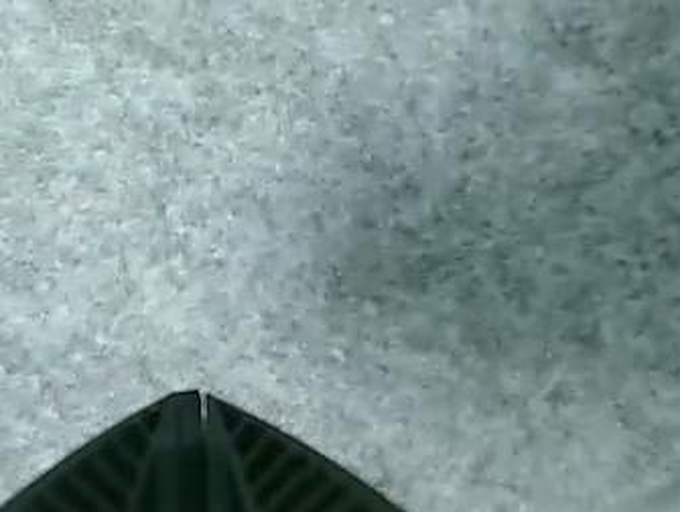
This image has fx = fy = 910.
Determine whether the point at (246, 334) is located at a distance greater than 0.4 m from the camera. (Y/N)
N
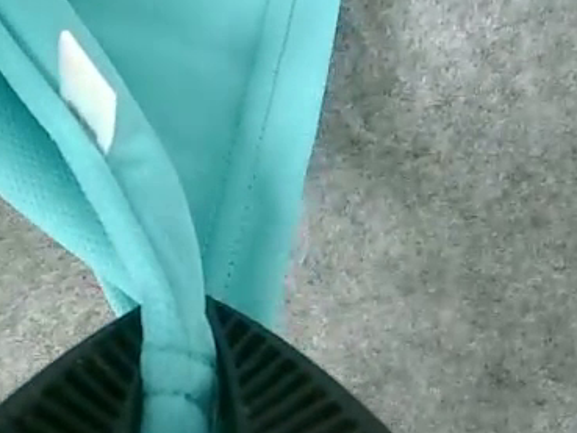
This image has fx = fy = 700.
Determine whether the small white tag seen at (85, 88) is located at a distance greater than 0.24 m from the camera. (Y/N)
N
